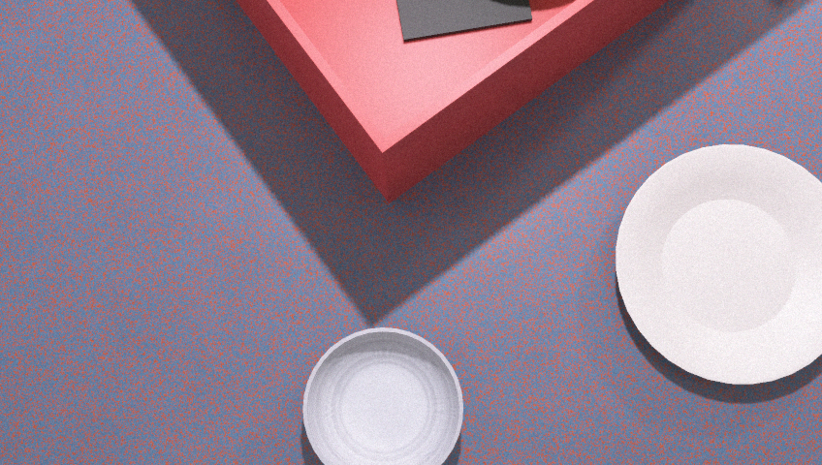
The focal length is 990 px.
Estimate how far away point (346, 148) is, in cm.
78.4
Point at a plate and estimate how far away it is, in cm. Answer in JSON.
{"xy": [726, 263], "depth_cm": 76.5}
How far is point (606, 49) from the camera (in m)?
0.796
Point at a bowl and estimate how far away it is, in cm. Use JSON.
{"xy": [383, 401], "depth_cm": 74.9}
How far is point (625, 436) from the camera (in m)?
0.749
